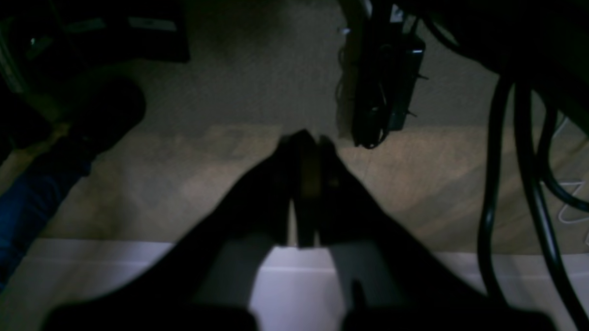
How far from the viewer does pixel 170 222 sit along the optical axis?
1.032 m

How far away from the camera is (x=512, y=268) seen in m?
1.134

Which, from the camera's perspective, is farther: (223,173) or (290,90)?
(223,173)

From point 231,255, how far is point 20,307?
1492 millimetres

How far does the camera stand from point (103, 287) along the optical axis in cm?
106.8

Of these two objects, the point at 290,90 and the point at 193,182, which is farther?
the point at 193,182

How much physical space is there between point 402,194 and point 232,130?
0.571 metres

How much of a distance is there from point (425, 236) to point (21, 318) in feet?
5.153

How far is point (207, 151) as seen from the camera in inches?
30.39

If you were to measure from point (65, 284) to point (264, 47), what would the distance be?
4.055 feet

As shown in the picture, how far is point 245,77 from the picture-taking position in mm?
613

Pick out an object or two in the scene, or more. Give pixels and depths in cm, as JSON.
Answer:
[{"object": "white ledge", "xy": [294, 302], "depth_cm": 105.7}, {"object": "dark power strip", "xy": [386, 88], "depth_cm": 56.8}]

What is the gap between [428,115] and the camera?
2.181ft

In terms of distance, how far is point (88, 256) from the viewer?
1128 millimetres

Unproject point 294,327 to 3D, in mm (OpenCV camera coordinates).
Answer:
(0, 628, 1007)

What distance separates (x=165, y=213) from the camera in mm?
993

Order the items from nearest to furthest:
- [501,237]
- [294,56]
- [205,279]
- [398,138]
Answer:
[205,279] → [294,56] → [398,138] → [501,237]

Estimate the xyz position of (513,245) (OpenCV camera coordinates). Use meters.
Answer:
(0.933, 0.343, 1.094)
